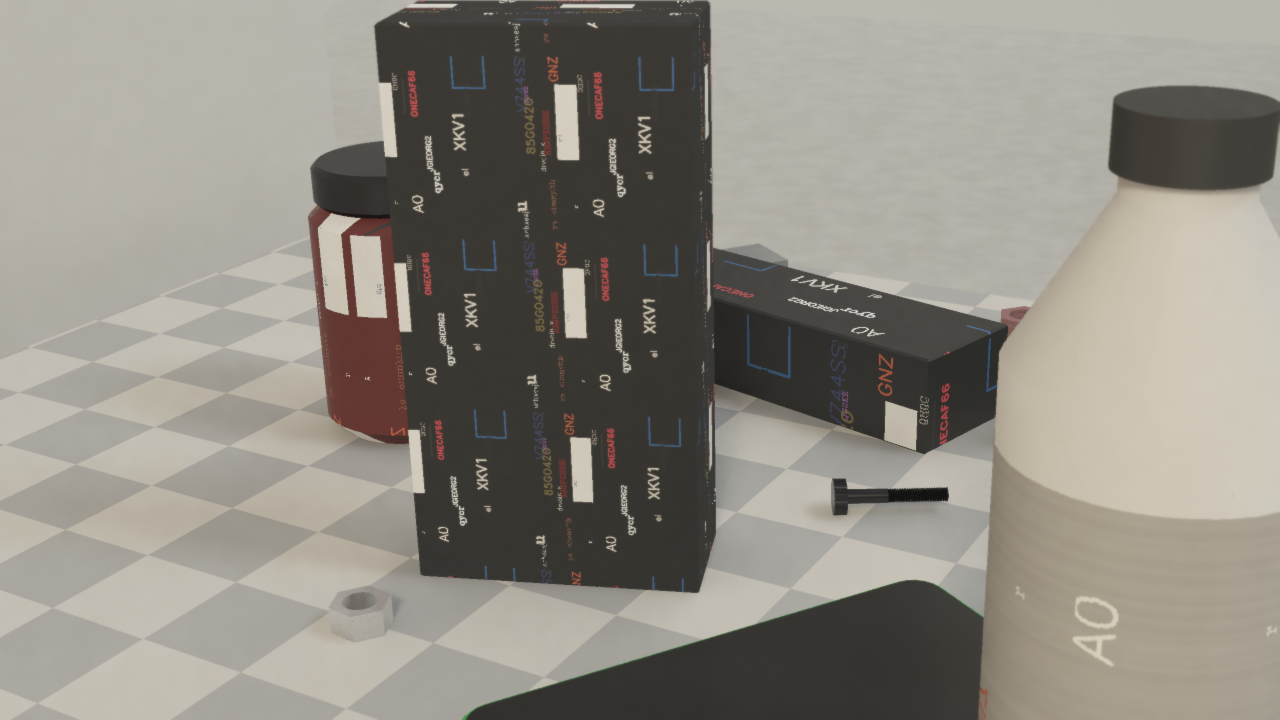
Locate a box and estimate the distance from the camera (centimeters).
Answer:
[555,286], 46.1 centimeters

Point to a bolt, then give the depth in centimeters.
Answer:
[880, 495], 53.2 centimeters

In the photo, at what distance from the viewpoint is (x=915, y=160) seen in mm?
3558

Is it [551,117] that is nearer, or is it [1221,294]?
[1221,294]

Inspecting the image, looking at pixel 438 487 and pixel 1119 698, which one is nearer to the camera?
pixel 1119 698

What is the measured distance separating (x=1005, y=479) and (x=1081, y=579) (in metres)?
0.026

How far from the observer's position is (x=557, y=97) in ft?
1.446

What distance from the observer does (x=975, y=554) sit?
1.665 feet

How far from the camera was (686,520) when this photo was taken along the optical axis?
1.576 feet

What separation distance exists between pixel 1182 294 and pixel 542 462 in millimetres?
227

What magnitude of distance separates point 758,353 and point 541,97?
206mm

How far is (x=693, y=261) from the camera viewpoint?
45.1 cm

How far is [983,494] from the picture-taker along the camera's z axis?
547 millimetres

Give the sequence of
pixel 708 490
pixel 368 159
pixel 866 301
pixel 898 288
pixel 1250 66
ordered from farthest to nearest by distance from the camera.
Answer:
pixel 1250 66 > pixel 898 288 > pixel 866 301 > pixel 368 159 > pixel 708 490

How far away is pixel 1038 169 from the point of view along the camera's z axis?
3.460m

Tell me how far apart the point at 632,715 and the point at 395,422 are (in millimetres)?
205

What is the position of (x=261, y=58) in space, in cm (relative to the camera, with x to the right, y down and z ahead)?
(-20.0, -15.9, 86.3)

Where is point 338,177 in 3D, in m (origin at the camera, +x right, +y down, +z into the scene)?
(-0.104, -0.063, 0.564)

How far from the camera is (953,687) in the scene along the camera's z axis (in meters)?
0.423
